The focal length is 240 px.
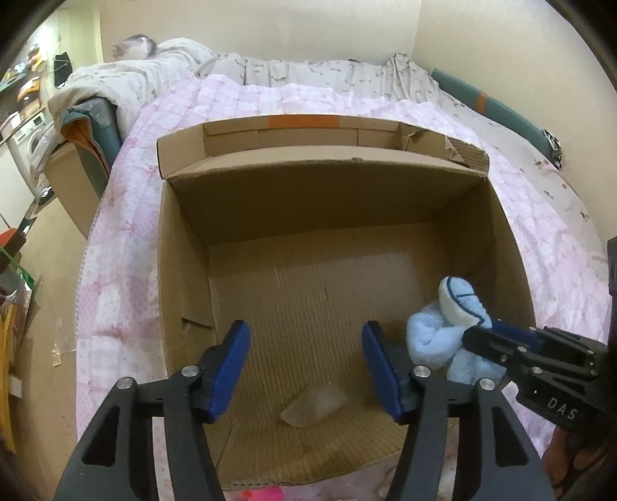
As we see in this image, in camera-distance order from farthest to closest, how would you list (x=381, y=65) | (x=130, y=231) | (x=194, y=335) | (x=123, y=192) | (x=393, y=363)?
1. (x=381, y=65)
2. (x=123, y=192)
3. (x=130, y=231)
4. (x=194, y=335)
5. (x=393, y=363)

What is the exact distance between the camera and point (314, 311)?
0.699 feet

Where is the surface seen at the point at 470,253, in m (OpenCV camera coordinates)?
(0.184, -0.010, 0.220)

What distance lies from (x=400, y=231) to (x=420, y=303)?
8.5 centimetres

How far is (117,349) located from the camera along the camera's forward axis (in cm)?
17.8

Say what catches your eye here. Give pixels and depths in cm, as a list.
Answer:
- toy [447, 332]: 14.4 cm
- cardboard box [181, 270]: 13.5 cm

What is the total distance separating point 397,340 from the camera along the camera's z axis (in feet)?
0.692

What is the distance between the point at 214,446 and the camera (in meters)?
0.111

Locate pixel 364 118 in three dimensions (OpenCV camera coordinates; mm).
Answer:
(85, -209, 292)

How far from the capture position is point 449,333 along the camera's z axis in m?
0.142

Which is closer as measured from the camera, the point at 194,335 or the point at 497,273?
the point at 194,335

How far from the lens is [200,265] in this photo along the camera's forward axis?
0.186 metres

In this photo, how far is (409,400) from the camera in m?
0.064

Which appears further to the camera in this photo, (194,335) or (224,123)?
(224,123)

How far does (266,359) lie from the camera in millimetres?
192

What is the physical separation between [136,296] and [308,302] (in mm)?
185

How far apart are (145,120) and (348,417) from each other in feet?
1.852

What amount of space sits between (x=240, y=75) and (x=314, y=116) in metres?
0.636
